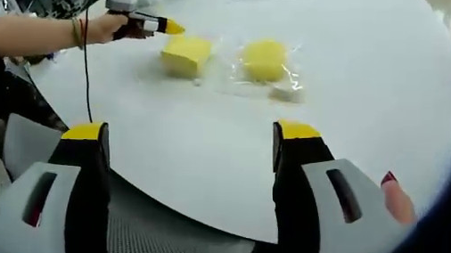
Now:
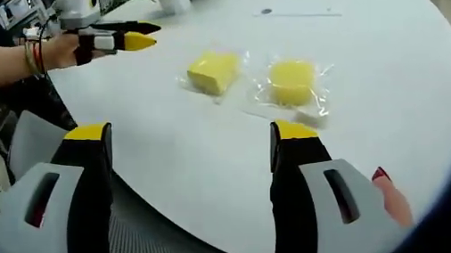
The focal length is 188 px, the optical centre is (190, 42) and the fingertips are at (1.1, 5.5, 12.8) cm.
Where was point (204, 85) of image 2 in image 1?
[181, 69]
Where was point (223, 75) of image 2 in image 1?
[201, 58]
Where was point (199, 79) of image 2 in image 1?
[176, 64]
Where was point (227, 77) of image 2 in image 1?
[204, 61]
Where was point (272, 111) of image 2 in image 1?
[247, 89]
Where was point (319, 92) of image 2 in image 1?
[292, 68]
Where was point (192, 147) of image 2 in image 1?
[174, 129]
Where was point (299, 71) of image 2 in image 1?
[272, 50]
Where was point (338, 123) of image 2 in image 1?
[313, 96]
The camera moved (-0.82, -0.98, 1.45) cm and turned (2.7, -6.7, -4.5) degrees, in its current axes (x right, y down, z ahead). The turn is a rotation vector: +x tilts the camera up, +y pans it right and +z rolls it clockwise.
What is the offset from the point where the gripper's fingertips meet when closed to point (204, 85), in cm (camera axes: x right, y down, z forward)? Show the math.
Match in image 1: (181, 69)
Lens distortion: small
Corrected for the turn = (181, 69) rotated by (-2.7, 6.7, 4.5) degrees = (201, 78)
Shift in y = 78 − 85 = -7 px, too small to triangulate
Depth ≈ 36.6 cm
Right of the camera ≈ 2.8 cm
Down from the camera ≈ 8.6 cm
From the fingertips = (right, down, depth) − fingertips = (2.8, 8.6, 36.6) − (1.1, 5.5, 12.8) = (1.7, 3.1, 23.8) cm
Between the fingers? no
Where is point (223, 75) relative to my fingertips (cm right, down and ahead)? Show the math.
Match in image 1: (201, 58)
Lens distortion: small
Corrected for the turn = (201, 58) rotated by (-2.7, 6.7, 4.5) degrees = (222, 69)
Shift in y = 69 − 75 = -6 px, too small to triangulate
Depth ≈ 34.3 cm
Right of the camera = (x − centre x) × depth / focal length = (223 − 190) × 34.3 / 188 = 6.0 cm
Down from the camera = (y − centre y) × depth / focal length = (75 − 42) × 34.3 / 188 = 6.0 cm
From the fingertips = (right, down, depth) − fingertips = (6.0, 6.0, 34.3) − (1.1, 5.5, 12.8) = (4.9, 0.5, 21.5) cm
Between the fingers? no
